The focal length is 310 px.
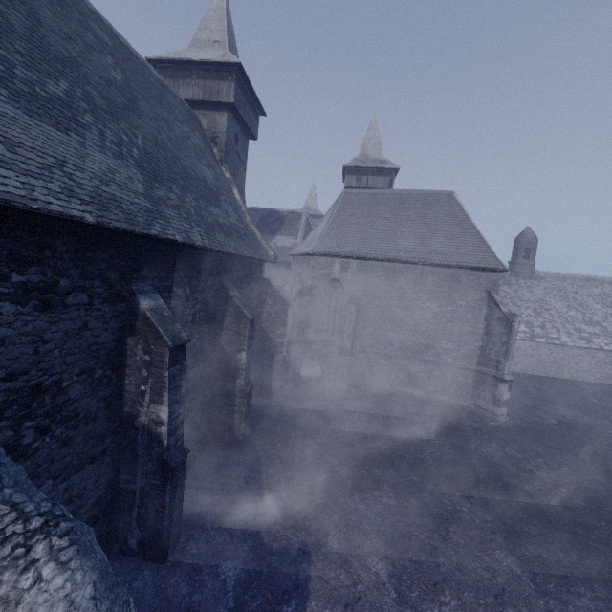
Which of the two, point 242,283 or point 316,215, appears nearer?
point 242,283

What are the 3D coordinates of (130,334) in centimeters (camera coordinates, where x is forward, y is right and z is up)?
(618, -355, -57)

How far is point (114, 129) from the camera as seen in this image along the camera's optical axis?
6953 millimetres

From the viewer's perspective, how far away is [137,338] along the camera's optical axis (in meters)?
6.17

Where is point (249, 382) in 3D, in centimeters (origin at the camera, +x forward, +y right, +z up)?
(1101, -205, -277)

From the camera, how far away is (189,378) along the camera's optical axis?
900 cm

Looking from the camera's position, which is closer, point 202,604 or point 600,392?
point 202,604

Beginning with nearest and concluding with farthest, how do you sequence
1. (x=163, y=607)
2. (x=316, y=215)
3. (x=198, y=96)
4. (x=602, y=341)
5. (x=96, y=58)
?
(x=163, y=607), (x=96, y=58), (x=198, y=96), (x=602, y=341), (x=316, y=215)

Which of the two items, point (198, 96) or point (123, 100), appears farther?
point (198, 96)

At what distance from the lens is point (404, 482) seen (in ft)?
33.1

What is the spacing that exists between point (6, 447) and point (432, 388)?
16.7 m

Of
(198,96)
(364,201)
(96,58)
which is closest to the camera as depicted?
(96,58)

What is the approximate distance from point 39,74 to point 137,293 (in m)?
4.12

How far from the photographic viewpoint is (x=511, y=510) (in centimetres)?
928

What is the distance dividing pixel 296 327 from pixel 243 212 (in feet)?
22.9

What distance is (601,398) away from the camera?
21.1 m

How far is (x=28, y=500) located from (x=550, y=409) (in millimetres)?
23105

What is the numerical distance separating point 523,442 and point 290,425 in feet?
34.3

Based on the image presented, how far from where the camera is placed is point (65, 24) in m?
6.89

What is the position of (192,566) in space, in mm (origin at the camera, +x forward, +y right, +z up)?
(6582, -2437, -5605)

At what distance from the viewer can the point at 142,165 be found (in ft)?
24.6

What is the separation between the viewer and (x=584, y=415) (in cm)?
1762

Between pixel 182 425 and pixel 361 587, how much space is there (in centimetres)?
517
